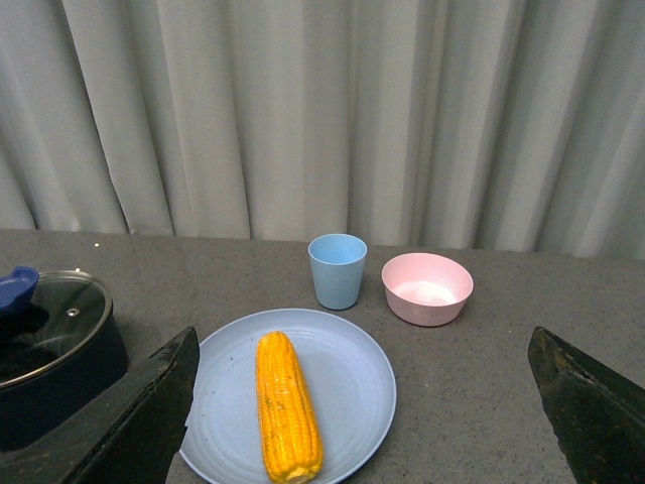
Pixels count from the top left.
Q: What's the camera depth reading for the surface at (25, 394)? Reply in plain English.
A: I'd estimate 0.352 m.
Q: Which object has the greater depth, the surface at (190, 145) or the surface at (365, 455)? Reply in plain English.
A: I'd go with the surface at (190, 145).
Q: Please determine whether the surface at (510, 214) is closer to the camera than the surface at (501, 344). True or false?
A: false
Q: At what distance from the camera does the surface at (272, 289) appear? Reply in plain English.
A: That's 0.594 m.
